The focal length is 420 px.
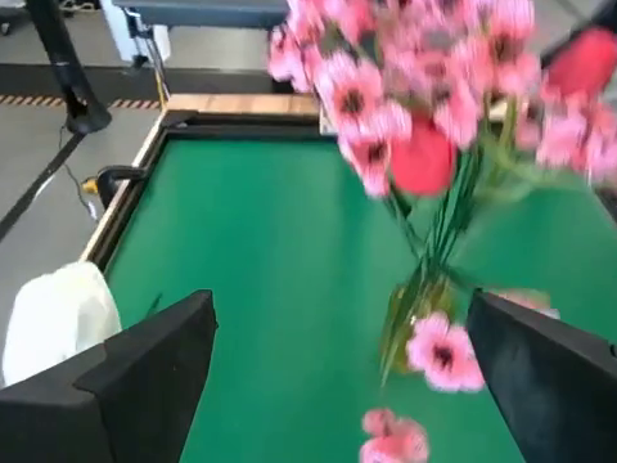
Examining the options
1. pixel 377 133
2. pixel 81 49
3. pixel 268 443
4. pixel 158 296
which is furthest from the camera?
pixel 81 49

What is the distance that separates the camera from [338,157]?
724 mm

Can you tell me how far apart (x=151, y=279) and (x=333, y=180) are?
12.49 inches

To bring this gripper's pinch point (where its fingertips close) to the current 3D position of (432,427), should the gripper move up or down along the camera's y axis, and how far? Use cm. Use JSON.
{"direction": "down", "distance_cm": 17.1}

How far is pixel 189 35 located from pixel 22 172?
1772mm

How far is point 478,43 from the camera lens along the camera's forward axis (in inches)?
6.33

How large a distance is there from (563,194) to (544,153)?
0.585 metres

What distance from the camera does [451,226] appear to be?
0.955 feet

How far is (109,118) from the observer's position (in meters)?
2.418

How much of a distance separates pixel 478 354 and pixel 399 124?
0.105 meters

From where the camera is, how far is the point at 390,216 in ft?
2.026

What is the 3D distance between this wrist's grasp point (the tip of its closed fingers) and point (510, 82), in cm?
11.7

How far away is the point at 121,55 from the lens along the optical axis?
9.877 feet

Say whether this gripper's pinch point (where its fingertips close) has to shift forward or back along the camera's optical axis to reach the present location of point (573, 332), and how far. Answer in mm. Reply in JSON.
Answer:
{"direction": "back", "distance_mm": 30}

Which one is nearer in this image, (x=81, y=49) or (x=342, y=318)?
(x=342, y=318)

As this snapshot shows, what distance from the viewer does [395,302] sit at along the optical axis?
40.3cm

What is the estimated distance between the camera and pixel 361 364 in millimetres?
451

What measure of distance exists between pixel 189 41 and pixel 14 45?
1300 millimetres

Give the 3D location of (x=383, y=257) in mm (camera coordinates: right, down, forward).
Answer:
(101, 36, 562)

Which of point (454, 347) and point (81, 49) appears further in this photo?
point (81, 49)

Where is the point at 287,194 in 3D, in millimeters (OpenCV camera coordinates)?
(-33, -57, 654)

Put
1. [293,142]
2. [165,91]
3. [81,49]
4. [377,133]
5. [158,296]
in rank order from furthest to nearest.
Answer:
[81,49] > [165,91] > [293,142] > [158,296] > [377,133]

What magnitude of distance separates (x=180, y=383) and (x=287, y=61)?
205 millimetres

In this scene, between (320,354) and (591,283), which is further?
(591,283)

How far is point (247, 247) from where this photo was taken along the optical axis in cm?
57.6

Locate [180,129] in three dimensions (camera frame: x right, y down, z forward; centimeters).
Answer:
(-23.7, -18.9, 76.9)

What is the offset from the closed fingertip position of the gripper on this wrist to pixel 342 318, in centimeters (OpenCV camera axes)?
(3.1, 8.3, 38.4)
